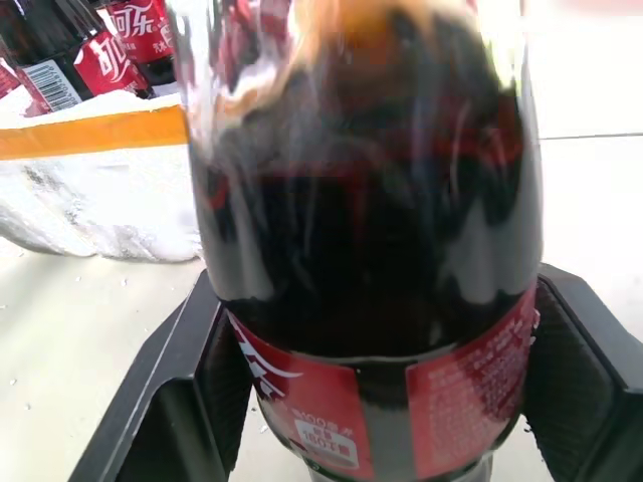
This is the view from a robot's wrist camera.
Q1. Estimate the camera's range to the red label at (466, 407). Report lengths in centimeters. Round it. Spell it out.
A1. six centimetres

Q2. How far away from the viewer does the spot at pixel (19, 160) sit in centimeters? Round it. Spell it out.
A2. eighteen centimetres

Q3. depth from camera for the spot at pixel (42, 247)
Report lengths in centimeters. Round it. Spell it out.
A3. twenty-five centimetres

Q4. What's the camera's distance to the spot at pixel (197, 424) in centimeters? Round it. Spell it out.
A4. six centimetres

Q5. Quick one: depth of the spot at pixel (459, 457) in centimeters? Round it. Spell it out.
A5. six centimetres

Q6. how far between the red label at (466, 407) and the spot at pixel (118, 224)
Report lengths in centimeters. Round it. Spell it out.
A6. twenty centimetres

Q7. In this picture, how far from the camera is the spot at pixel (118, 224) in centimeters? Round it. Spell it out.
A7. twenty-one centimetres

